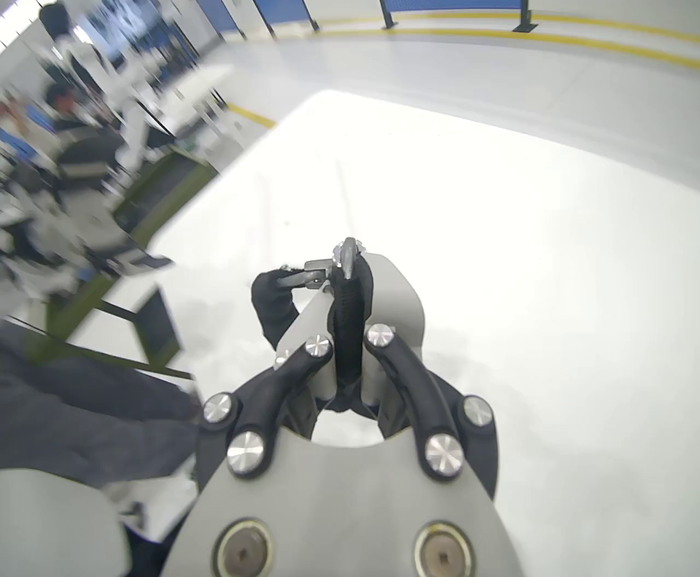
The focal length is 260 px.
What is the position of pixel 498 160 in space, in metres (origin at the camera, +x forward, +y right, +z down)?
(0.361, 0.209, -0.166)

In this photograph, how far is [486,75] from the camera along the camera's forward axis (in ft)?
5.51

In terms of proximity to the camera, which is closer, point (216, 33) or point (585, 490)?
point (585, 490)

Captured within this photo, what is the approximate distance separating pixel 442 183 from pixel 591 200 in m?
0.18

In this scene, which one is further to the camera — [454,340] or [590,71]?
[590,71]

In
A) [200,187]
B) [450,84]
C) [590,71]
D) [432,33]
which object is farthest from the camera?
[432,33]

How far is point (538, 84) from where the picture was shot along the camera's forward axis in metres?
1.48

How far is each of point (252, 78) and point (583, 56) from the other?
363.3 centimetres

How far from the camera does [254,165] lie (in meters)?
0.60

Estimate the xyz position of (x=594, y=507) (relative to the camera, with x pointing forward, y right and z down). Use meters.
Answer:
(0.182, 0.191, 0.179)

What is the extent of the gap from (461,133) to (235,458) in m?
0.49

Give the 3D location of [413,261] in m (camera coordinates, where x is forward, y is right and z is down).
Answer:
(0.338, 0.082, -0.022)

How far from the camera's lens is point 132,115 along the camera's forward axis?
172.3 centimetres

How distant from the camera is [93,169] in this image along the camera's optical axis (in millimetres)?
227

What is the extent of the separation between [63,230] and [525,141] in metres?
0.55

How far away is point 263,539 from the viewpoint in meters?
0.04

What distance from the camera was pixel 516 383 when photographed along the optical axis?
0.24 meters

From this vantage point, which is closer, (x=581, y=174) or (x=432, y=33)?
(x=581, y=174)

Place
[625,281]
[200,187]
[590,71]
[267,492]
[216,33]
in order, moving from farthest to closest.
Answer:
[216,33] → [590,71] → [200,187] → [625,281] → [267,492]

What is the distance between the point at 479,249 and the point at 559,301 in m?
0.10

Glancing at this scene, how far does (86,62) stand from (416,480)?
2.52m

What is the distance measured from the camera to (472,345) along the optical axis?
0.884ft

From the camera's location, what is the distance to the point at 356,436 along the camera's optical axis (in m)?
0.27
